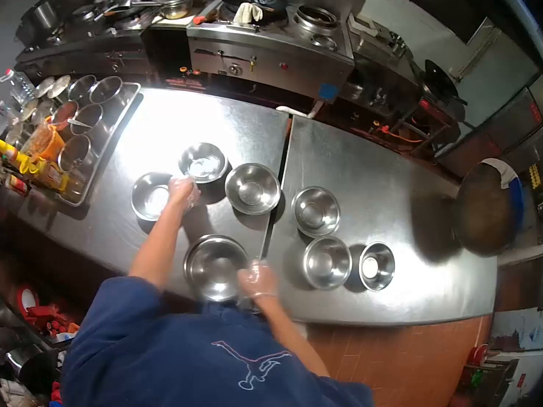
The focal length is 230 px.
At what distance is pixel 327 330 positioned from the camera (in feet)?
4.865

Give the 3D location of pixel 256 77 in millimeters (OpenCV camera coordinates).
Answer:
(-89, -964, 1532)

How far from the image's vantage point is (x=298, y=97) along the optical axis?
1696mm

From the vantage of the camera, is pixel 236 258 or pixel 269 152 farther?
pixel 269 152

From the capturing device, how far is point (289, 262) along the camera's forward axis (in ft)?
2.294

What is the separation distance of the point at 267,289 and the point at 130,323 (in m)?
0.353

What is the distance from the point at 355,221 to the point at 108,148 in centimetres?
99.0

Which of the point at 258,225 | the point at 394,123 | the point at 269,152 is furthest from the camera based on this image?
the point at 394,123

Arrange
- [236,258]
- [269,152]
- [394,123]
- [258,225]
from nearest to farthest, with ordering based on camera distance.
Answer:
[236,258]
[258,225]
[269,152]
[394,123]

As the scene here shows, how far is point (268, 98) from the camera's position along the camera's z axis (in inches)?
68.06

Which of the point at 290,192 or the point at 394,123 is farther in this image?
the point at 394,123

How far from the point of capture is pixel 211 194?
713 millimetres

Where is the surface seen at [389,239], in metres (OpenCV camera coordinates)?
(0.488, 0.145, 0.823)

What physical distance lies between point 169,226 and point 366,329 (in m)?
1.794

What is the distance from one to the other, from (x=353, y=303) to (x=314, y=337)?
1025 mm

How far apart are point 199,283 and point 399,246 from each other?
2.599 feet

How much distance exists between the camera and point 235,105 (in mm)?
876

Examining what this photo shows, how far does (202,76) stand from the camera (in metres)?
1.716

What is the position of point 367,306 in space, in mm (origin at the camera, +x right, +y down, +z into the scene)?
(368, 379, 722)

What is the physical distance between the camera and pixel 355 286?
2.374ft

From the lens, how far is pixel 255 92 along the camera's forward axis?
1.697 m

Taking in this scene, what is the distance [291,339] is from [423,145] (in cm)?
261.9
